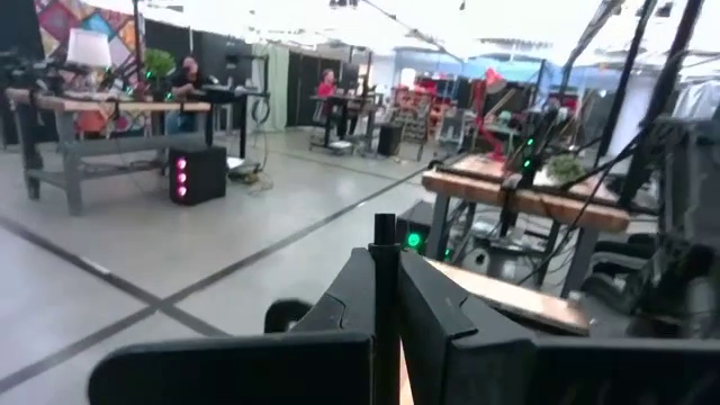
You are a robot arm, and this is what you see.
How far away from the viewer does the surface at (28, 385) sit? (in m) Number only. 1.246
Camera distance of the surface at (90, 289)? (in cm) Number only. 178.6
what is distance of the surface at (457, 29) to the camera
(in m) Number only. 4.634
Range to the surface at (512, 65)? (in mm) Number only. 4570
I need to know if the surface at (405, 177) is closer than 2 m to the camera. no
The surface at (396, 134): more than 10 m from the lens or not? no
